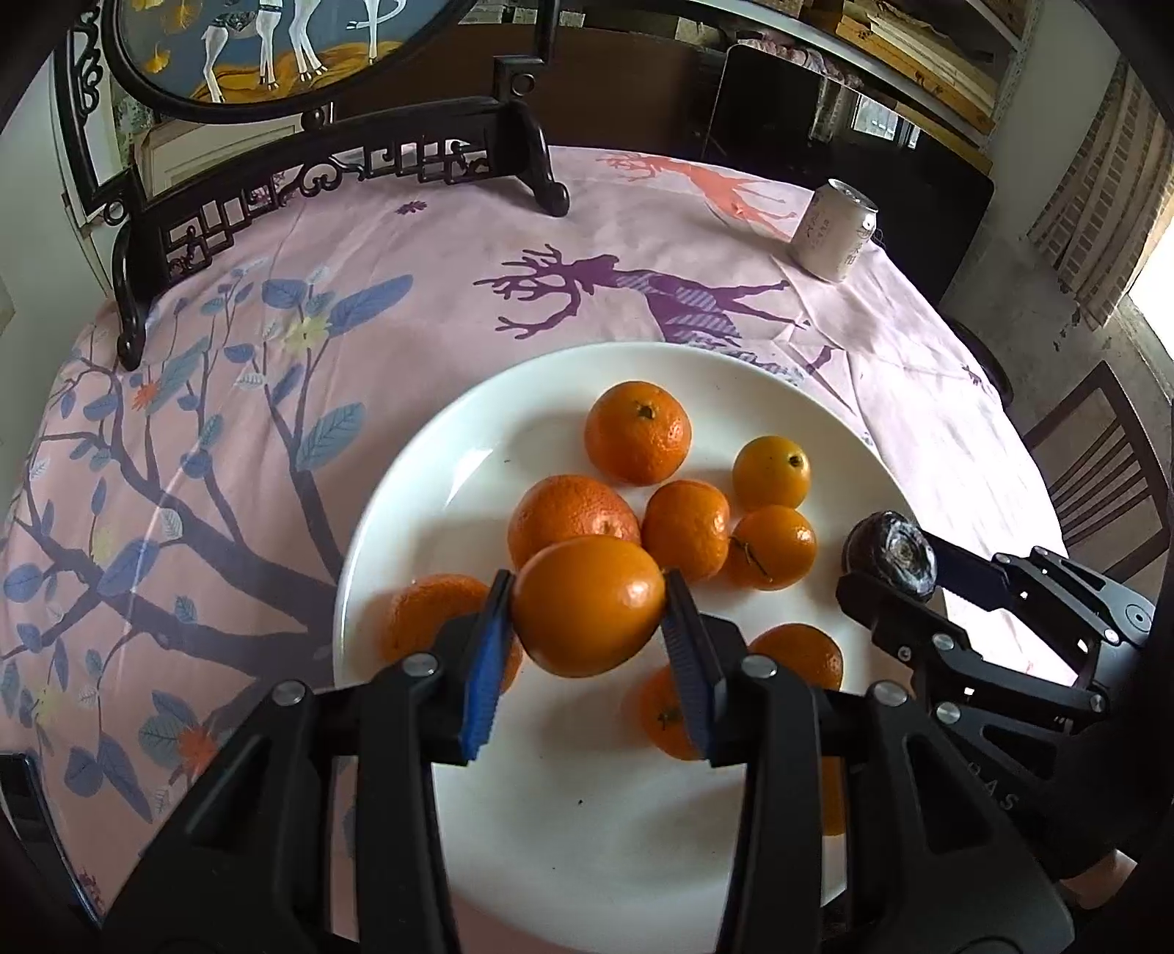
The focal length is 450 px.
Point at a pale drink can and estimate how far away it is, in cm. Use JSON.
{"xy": [837, 227], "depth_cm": 31.0}
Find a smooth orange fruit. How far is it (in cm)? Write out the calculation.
Pixel: (637, 435)
Opposite edges: (588, 416), (688, 450)
Apparent size = √((688 - 588)² + (450 - 416)²) = 106 px
Real size ≈ 4.3 cm
Depth = focal length · real size / apparent size = 450 · 4.3 / 106 = 18.3 cm
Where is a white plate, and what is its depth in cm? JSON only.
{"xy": [596, 842], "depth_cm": 11.8}
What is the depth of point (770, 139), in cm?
179.7
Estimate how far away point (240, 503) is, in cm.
16.9
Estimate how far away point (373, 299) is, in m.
0.245
